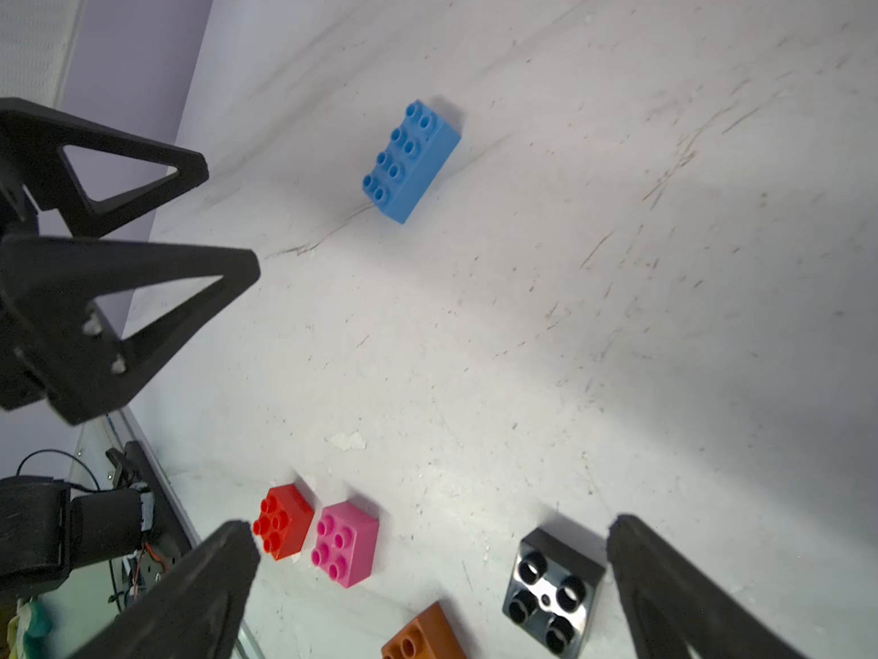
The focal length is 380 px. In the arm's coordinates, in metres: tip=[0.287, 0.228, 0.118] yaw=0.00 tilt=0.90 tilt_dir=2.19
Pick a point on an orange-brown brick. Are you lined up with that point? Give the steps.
Orange-brown brick: pixel (423, 647)
Spot straight below the gripper: (558, 484)
Gap right in the image ≈ -0.064 m
Gap up in the image ≈ -0.073 m
Image right, in the arm's axes = (cos(yaw), sin(yaw)) = (cos(0.00), sin(0.00)) = (1.000, 0.000)
Image up, in the arm's axes = (-sin(yaw), cos(yaw)) = (0.000, 1.000)
Move = gap right × image right + gap up × image up = -0.064 × (1.000, 0.000) + (-0.073) × (0.000, 1.000) = (-0.064, -0.073) m
Target = tip + move = (0.287, 0.228) + (-0.064, -0.073) = (0.223, 0.155) m
Length of the move = √((-0.064)² + (-0.073)²) = 0.097 m
Lined up (within 0.02 m)? 0.097 ≥ 0.02, so no
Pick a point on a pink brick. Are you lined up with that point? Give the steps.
Pink brick: pixel (347, 531)
Spot straight below the gripper: (558, 484)
Gap right in the image ≈ -0.117 m
Gap up in the image ≈ -0.033 m
Image right, in the arm's axes = (cos(yaw), sin(yaw)) = (cos(0.00), sin(0.00)) = (1.000, 0.000)
Image up, in the arm's axes = (-sin(yaw), cos(yaw)) = (0.000, 1.000)
Move = gap right × image right + gap up × image up = -0.117 × (1.000, 0.000) + (-0.033) × (0.000, 1.000) = (-0.117, -0.033) m
Target = tip + move = (0.287, 0.228) + (-0.117, -0.033) = (0.170, 0.195) m
Length of the move = √((-0.117)² + (-0.033)²) = 0.122 m
Lined up (within 0.02 m)? 0.122 ≥ 0.02, so no
